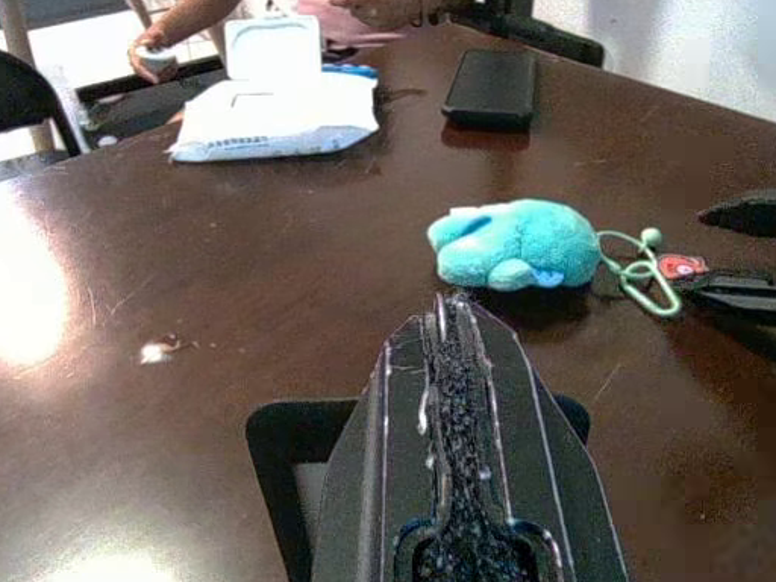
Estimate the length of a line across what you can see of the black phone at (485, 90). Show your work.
Physical size: about 7.1 cm
Opposite edges: (450, 90), (532, 90)
Apparent size = 532 - 450 = 82 px
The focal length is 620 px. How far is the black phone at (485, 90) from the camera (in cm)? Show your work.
Depth = focal length * physical size / apparent size = 620 * 7.1 / 82 = 53.7 cm
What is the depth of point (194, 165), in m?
0.496
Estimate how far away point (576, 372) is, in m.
0.310
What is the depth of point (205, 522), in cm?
25.6
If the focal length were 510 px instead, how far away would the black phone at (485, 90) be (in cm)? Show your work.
Depth = focal length * physical size / apparent size = 510 * 7.1 / 82 = 44.2 cm
